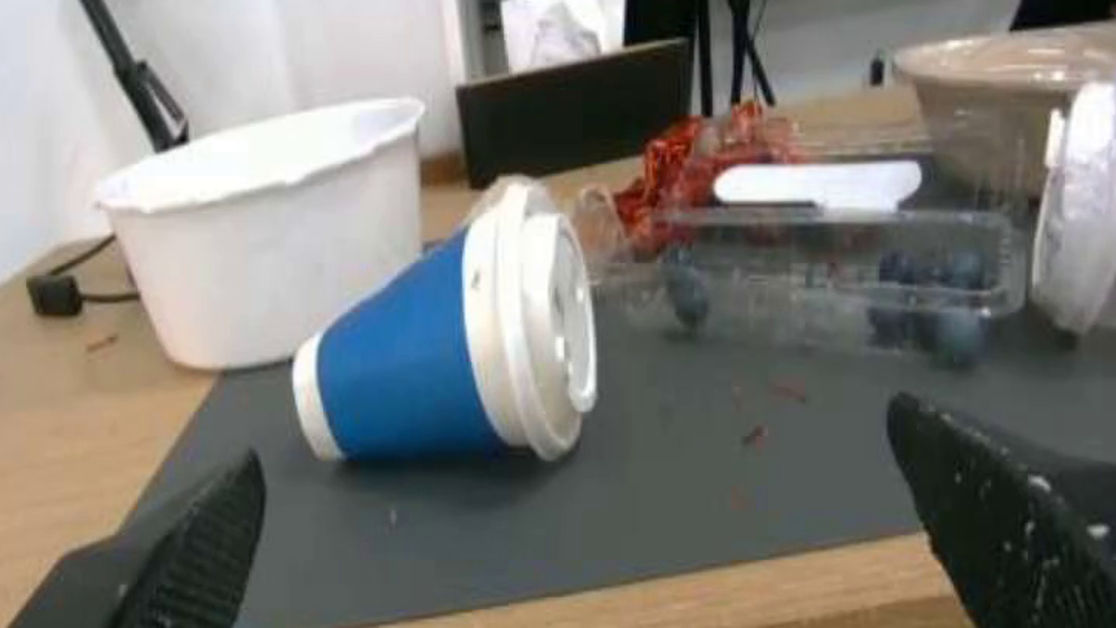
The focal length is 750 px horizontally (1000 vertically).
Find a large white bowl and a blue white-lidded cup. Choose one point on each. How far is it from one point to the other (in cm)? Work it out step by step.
Large white bowl: pixel (254, 229), depth ≈ 42.9 cm
Blue white-lidded cup: pixel (470, 356), depth ≈ 28.6 cm
Offset across the image ≈ 14.3 cm
Depth offset = 42.9 - 28.6 = 14.3 cm
Straight-line distance = √(offset across the image² + depth offset²) = √(14.3² + 14.3²) = 20.2 cm
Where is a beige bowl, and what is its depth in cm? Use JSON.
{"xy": [990, 93], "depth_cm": 44.2}
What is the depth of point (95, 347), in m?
0.570
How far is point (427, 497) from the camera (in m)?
0.324
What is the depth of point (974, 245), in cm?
37.0
